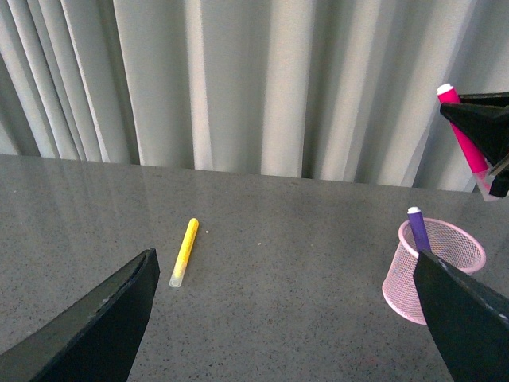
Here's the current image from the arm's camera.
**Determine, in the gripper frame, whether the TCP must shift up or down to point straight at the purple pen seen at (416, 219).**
down

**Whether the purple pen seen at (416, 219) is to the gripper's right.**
yes

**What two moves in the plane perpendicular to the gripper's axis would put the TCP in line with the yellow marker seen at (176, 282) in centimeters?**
left: 11.0 cm / down: 23.3 cm

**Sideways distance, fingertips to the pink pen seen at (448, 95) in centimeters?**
right: 17.1 cm

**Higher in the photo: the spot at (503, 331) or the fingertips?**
the fingertips

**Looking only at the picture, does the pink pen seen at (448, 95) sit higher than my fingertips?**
yes

